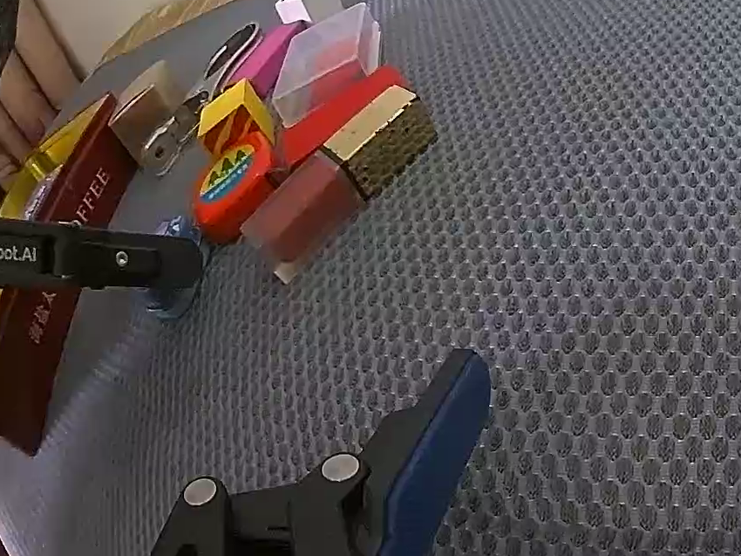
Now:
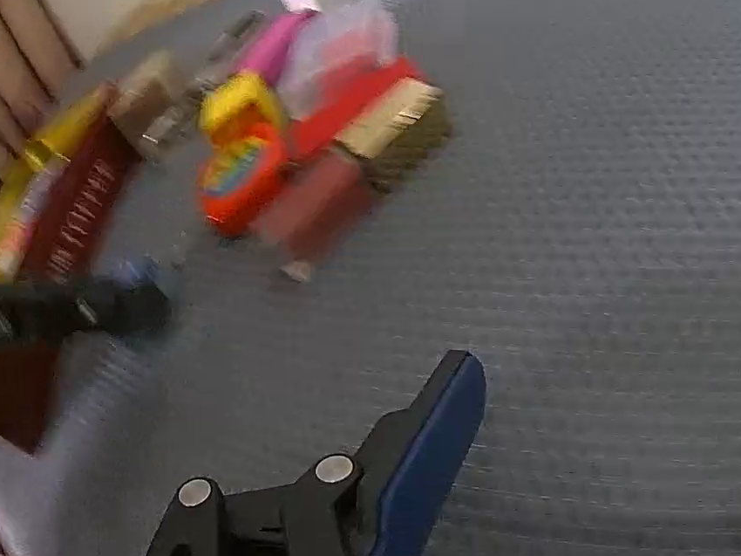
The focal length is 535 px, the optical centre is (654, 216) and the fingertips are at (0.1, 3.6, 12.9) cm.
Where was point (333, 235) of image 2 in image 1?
[319, 239]
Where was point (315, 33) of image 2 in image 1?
[308, 44]
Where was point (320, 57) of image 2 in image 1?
[312, 66]
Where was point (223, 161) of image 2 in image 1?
[217, 168]
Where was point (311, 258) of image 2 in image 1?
[299, 262]
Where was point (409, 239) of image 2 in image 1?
[393, 242]
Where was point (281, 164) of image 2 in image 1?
[270, 171]
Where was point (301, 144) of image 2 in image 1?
[290, 151]
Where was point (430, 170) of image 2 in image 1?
[415, 176]
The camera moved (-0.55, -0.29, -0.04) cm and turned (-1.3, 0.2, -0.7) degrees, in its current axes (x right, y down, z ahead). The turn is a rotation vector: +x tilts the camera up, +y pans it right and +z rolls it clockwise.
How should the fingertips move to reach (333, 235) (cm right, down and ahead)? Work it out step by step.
Match in image 1: (319, 239)
Lens distortion: too large to triangulate
Depth by eye ≈ 15.1 cm
Right of the camera ≈ -10.4 cm
Down from the camera ≈ 0.6 cm
From the fingertips = (right, down, depth) - fingertips = (-10.4, 0.6, 15.1) - (0.1, 3.6, 12.9) = (-10.5, -3.0, 2.2) cm
Between the fingers? no
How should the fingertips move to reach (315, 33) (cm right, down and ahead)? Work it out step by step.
Match in image 1: (308, 44)
Lens distortion: too large to triangulate
Depth by eye ≈ 20.6 cm
Right of the camera ≈ -16.1 cm
Down from the camera ≈ -8.7 cm
From the fingertips = (right, down, depth) - fingertips = (-16.1, -8.7, 20.6) - (0.1, 3.6, 12.9) = (-16.2, -12.3, 7.7) cm
Between the fingers? no
